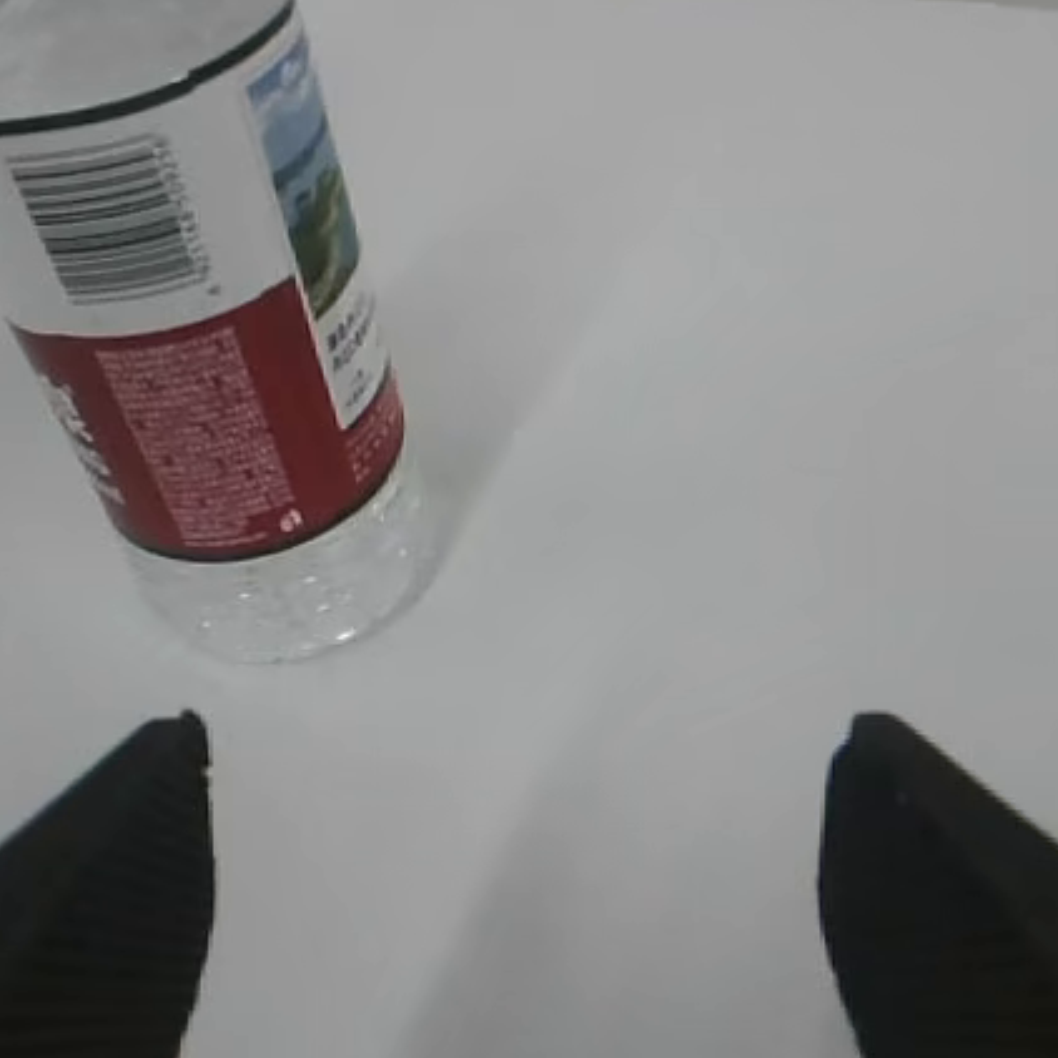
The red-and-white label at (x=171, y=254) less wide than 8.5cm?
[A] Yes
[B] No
A
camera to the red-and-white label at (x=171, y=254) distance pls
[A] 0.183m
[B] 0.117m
A
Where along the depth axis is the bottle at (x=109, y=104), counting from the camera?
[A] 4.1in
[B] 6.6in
B
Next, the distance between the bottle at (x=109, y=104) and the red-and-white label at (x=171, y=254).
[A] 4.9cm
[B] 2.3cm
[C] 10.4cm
B
